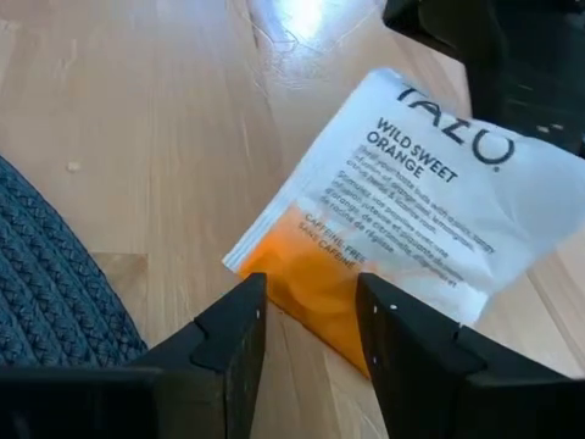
Q1. At what distance from the camera does the point at (513, 38) appear? I need it in centimetres.
A1. 10.9

Q2. Please compare the point at (439, 145) and the point at (567, 257) and say which is nearer to the camera.
A2. point at (439, 145)

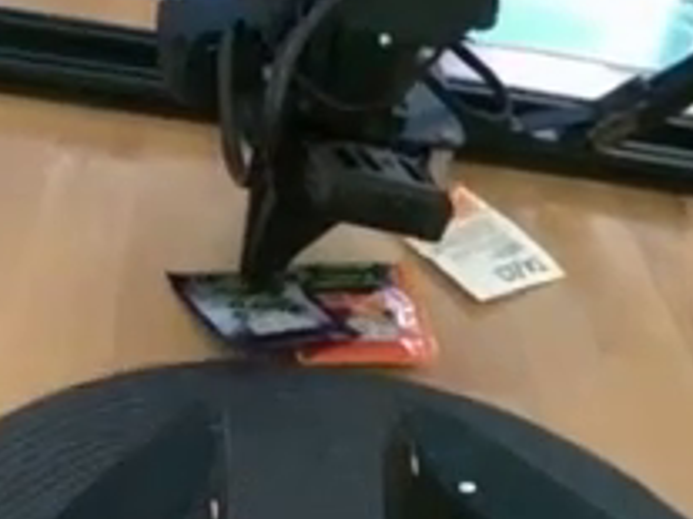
Q3. At what distance from the camera does the point at (165, 205) appear? I need it in centimetres.
A3. 55.7

Q4. Please compare the point at (199, 122) and the point at (323, 192) and say which is nearer to the camera.
A4. point at (323, 192)

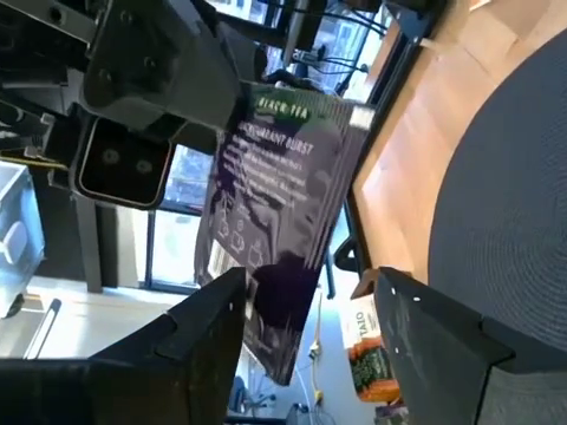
Q5. At what distance from the camera does the point at (522, 65) appear? I need it in centimetres.
A5. 39.4

Q6. Please compare the point at (2, 322) and the point at (293, 234) and say which is nearer to the camera.
A6. point at (293, 234)

